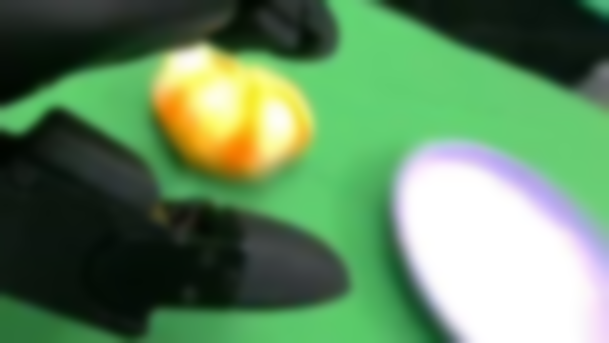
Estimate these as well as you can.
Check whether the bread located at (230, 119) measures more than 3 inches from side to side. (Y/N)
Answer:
Y
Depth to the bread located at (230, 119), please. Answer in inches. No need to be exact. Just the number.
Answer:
11
